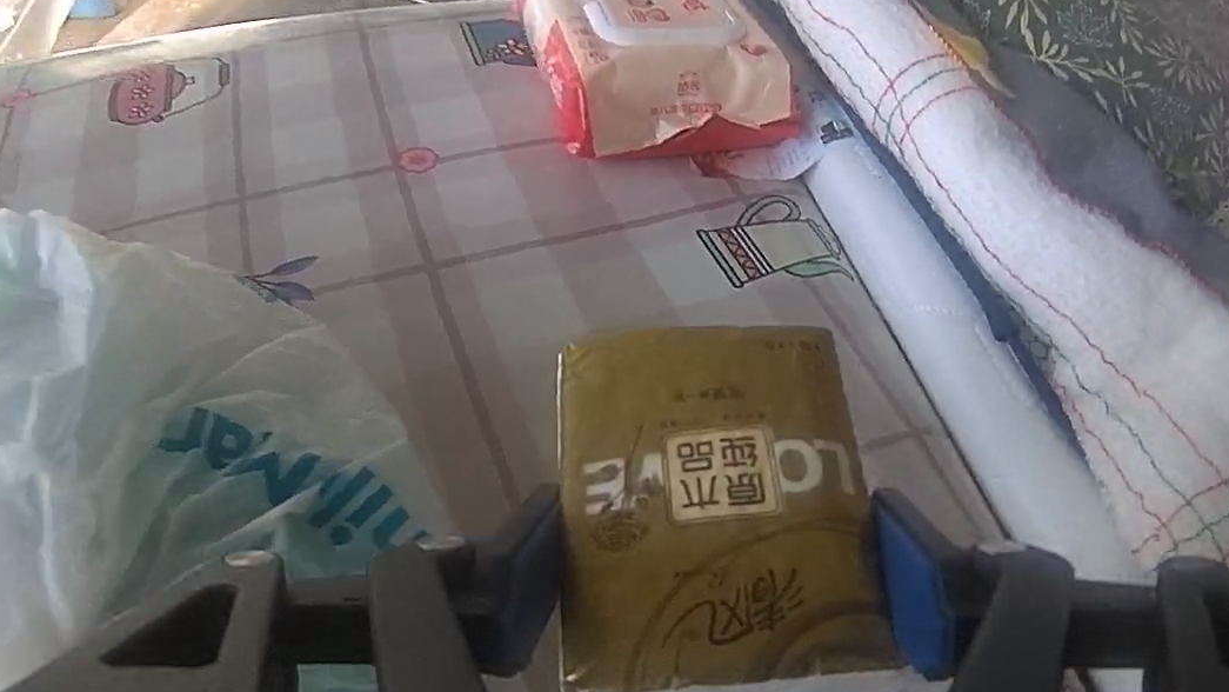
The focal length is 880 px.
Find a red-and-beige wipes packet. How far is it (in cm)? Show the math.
Position in the image: (653, 58)
Opposite edges: (536, 52), (775, 44)
Apparent size = sqrt((775 - 536)^2 + (52 - 44)^2) = 239 px
Real size ≈ 12.0 cm
Distance = focal length * real size / apparent size = 880 * 12.0 / 239 = 44.2 cm
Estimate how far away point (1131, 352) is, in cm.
31.3
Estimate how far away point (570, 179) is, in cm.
41.9
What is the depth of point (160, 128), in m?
0.399
